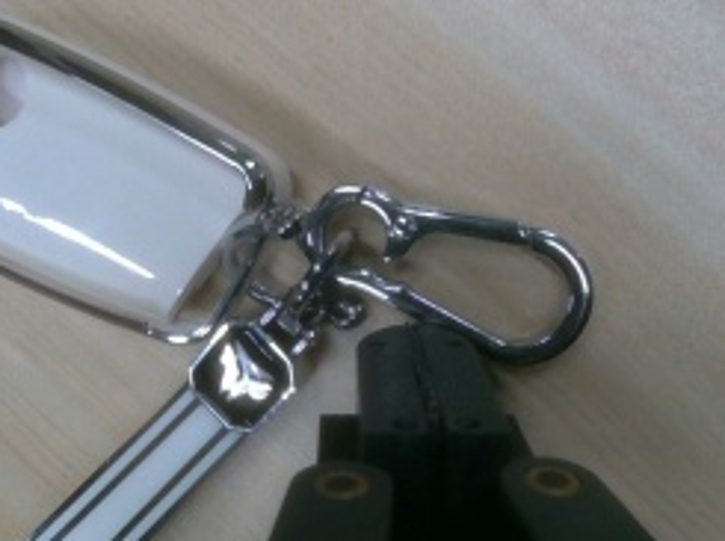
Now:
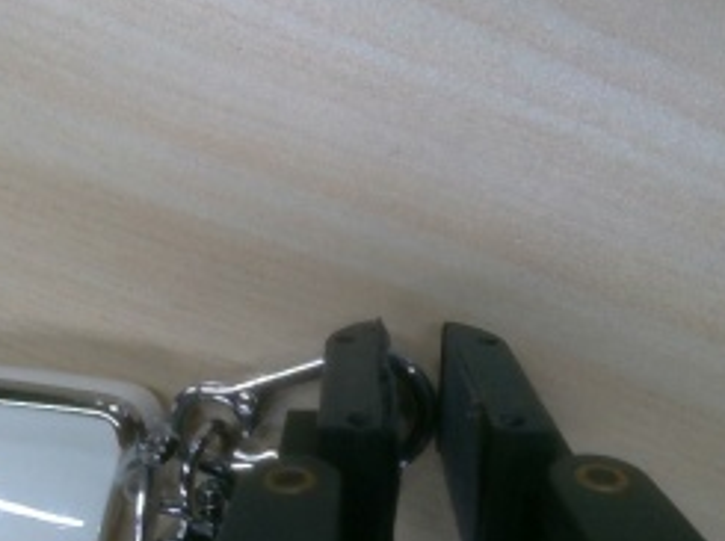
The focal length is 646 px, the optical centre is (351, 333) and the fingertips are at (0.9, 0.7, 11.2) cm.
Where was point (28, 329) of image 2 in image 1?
[157, 43]
